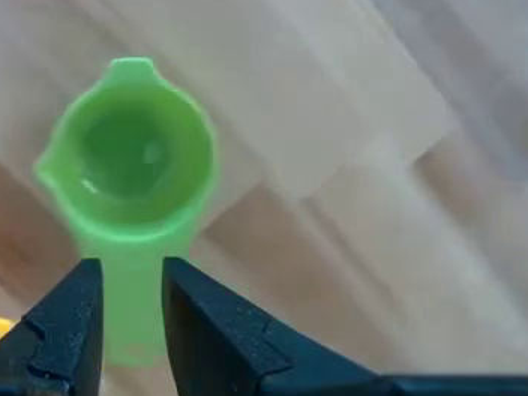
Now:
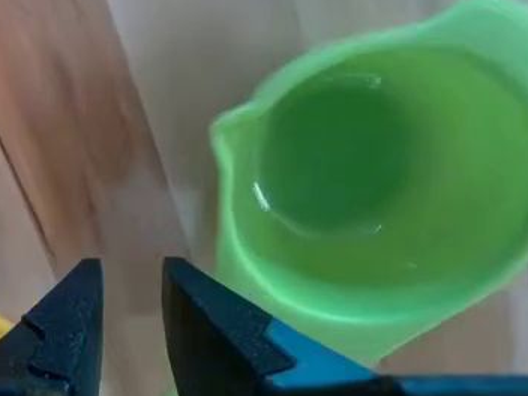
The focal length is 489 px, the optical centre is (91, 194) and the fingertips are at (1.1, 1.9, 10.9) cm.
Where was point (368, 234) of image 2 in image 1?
[160, 185]
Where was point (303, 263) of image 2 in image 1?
[131, 215]
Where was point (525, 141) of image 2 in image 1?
[182, 108]
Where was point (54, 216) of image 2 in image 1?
out of view
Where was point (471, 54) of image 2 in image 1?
[131, 83]
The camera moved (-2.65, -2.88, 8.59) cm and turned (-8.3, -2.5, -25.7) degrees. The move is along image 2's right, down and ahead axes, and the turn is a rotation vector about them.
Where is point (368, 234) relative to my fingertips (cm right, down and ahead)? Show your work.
In image 1: (160, 185)
Lens distortion: small
Without the rotation = (160, 185) rotated by (8.3, 2.5, 25.7) degrees = (195, 152)
Disparity in x = 195 - 368 = -173 px
Pixels from centre = 195 - 91 = 104 px
Depth = (focal length * move right - pixels from centre * move ahead) / disparity = (489 * (-2.65) - 104 * 8.59) / (-173) = (-1295.85 - 893.36) / (-173) = -2189.21 / (-173) = 12.7 cm
Right of the camera = (x - centre x) * depth / focal length = (368 - 91) * 12.7 / 489 = 7.2 cm
Down from the camera = (y - centre y) * depth / focal length = (234 - 194) * 12.7 / 489 = 1.0 cm
From the fingertips = (right, down, depth) - fingertips = (7.2, 1.0, 12.7) - (1.1, 1.9, 10.9) = (6.1, -0.9, 1.8) cm
If I closed now, would that point be between the fingertips? no
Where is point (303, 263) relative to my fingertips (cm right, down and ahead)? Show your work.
In image 1: (131, 215)
Lens distortion: small
Without the rotation = (131, 215) rotated by (8.3, 2.5, 25.7) degrees = (155, 166)
Disparity in x = 155 - 303 = -148 px
Pixels from centre = 155 - 91 = 64 px
Depth = (focal length * move right - pixels from centre * move ahead) / disparity = (489 * (-2.65) - 64 * 8.59) / (-148) = (-1295.85 - 549.76) / (-148) = -1845.61 / (-148) = 12.5 cm
Right of the camera = (x - centre x) * depth / focal length = (303 - 91) * 12.5 / 489 = 5.4 cm
Down from the camera = (y - centre y) * depth / focal length = (263 - 194) * 12.5 / 489 = 1.8 cm
From the fingertips = (right, down, depth) - fingertips = (5.4, 1.8, 12.5) - (1.1, 1.9, 10.9) = (4.3, -0.1, 1.6) cm
If I closed now, would that point be between the fingertips? no
